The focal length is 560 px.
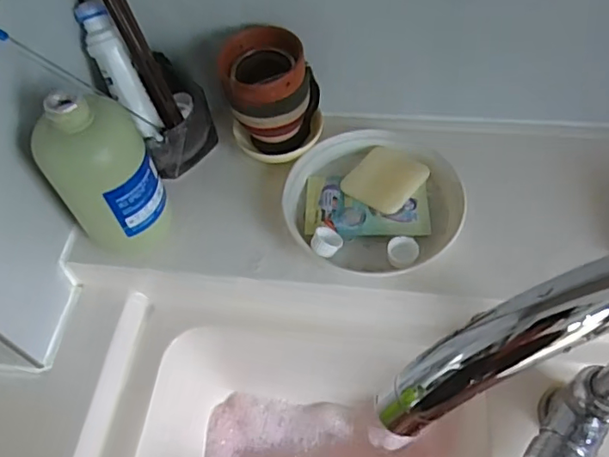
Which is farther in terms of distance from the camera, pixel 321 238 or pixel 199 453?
pixel 199 453

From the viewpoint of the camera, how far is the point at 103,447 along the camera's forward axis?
452 mm

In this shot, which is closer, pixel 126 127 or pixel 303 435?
pixel 126 127

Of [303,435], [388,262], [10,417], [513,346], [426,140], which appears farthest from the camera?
[10,417]

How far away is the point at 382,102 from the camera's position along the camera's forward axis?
54.9 centimetres

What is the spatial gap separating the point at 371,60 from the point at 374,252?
199 millimetres

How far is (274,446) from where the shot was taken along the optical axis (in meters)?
0.58

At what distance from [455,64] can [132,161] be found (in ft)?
1.07

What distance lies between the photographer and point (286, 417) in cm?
58.4

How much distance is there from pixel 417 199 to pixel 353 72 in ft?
0.47

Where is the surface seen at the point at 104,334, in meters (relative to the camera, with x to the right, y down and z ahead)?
(-0.176, 0.094, 0.491)

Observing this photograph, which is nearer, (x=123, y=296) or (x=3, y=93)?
(x=3, y=93)

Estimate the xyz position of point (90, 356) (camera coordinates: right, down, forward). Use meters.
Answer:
(-0.186, 0.111, 0.484)

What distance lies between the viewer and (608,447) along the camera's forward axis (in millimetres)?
433

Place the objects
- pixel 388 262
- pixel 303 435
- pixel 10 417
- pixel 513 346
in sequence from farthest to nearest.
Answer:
pixel 10 417 > pixel 303 435 > pixel 388 262 > pixel 513 346

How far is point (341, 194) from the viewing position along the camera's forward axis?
19.77 inches

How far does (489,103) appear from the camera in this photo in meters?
0.56

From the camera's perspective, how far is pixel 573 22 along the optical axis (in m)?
0.52

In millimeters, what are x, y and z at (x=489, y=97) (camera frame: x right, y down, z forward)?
(184, -131, 555)

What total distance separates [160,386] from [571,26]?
50.1cm

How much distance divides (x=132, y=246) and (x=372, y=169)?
23.0 cm

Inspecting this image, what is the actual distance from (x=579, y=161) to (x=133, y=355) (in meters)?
0.44

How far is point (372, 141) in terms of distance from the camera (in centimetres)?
52.4
